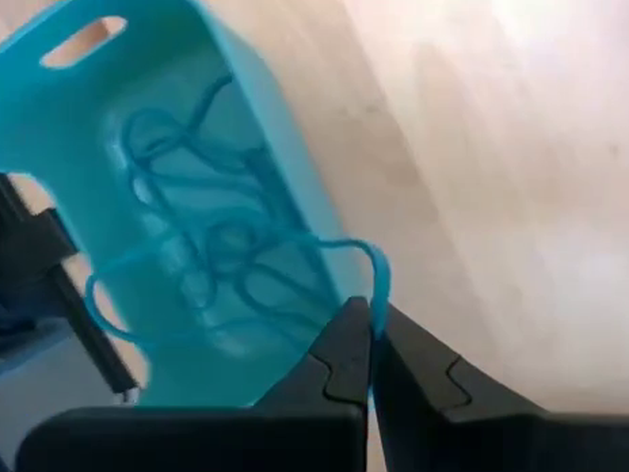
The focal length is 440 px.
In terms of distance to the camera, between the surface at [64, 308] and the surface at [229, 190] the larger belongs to the surface at [64, 308].
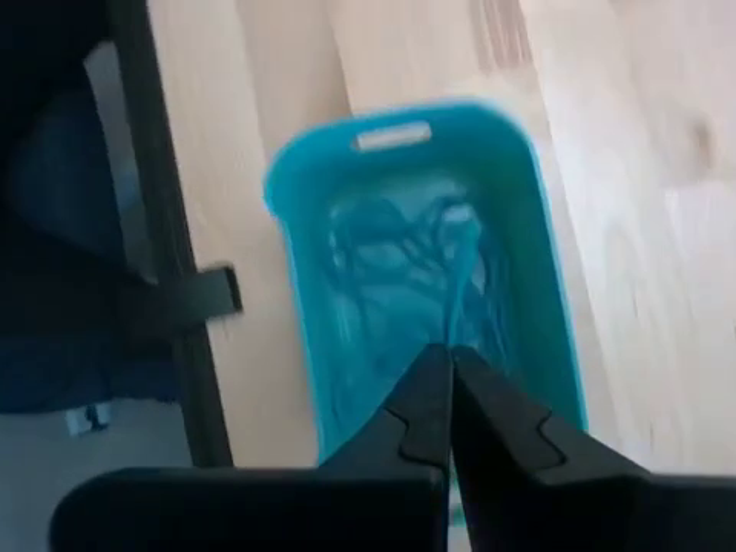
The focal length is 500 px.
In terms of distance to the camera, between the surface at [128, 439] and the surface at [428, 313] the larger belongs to the surface at [128, 439].
